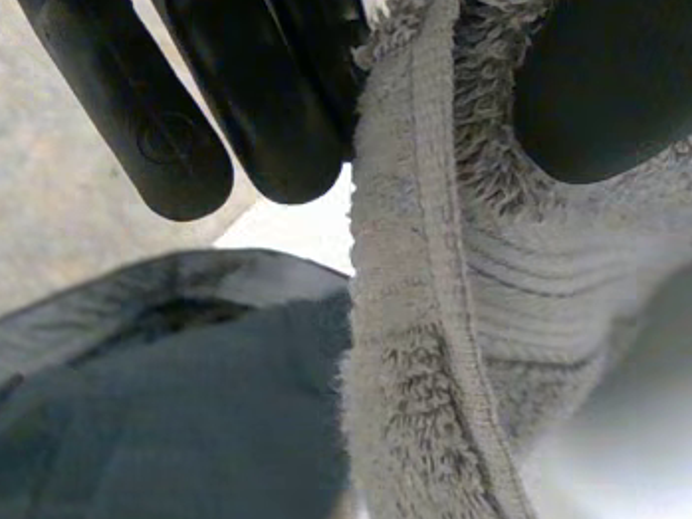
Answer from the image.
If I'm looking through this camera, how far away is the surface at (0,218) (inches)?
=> It's about 23.4 inches away.
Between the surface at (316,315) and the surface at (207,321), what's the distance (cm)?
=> Roughly 13.9 centimeters.
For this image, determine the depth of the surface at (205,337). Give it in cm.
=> Roughly 36.6 centimeters from the viewpoint.
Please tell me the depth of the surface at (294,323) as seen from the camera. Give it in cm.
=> The surface at (294,323) sits about 37.2 centimeters away.
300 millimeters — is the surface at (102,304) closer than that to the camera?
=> Nope
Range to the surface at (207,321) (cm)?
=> Its depth is about 49.6 centimeters.
